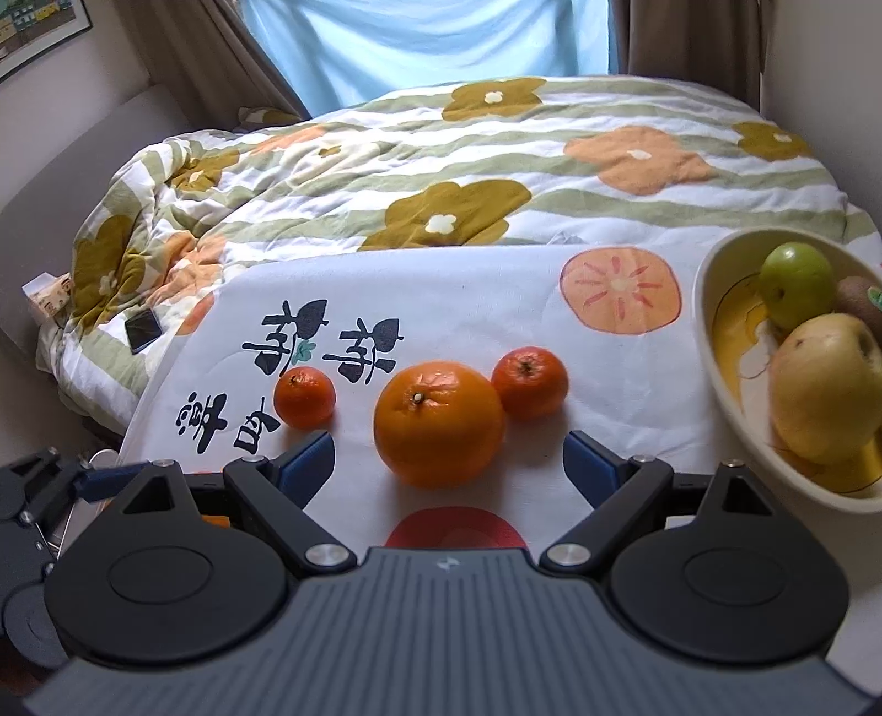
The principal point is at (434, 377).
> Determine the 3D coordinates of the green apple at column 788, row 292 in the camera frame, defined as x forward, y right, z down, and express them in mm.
(173, 197, -27)
